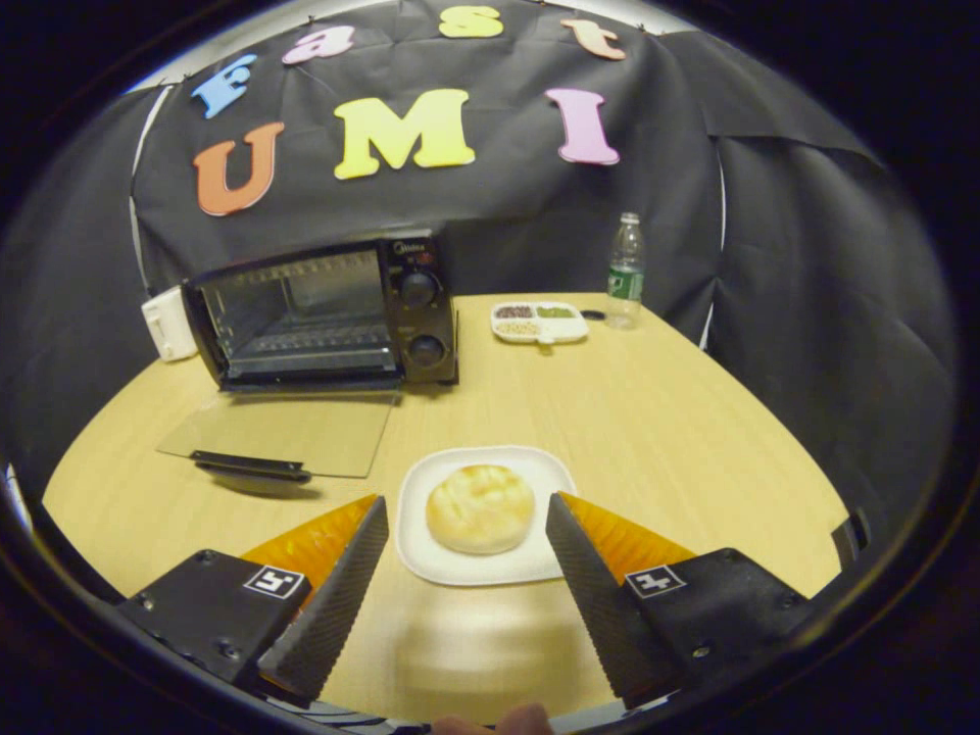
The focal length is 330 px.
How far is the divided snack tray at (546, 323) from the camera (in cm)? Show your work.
Actual size ≈ 15.2 cm
Opposite edges: (491, 322), (585, 322)
Size in pixels = 585 - 491 = 94 px
Distance = focal length × actual size / size in pixels = 330 × 15.2 / 94 = 53.4 cm
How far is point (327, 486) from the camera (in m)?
0.264
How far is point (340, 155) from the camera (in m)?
0.616
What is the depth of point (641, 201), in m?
0.664
